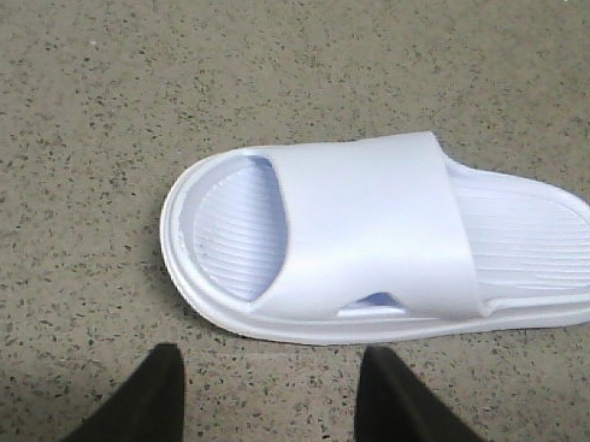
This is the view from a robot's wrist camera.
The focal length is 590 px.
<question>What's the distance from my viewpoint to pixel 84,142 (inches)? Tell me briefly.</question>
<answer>Roughly 11.0 inches from the viewpoint.</answer>
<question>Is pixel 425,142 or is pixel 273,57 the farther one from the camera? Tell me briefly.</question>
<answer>pixel 273,57</answer>
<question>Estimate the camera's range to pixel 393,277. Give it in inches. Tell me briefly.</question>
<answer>About 9.5 inches from the camera.</answer>
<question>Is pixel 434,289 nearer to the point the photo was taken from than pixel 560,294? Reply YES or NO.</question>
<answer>YES.</answer>
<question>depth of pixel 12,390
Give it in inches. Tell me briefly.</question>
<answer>Approximately 8.5 inches.</answer>
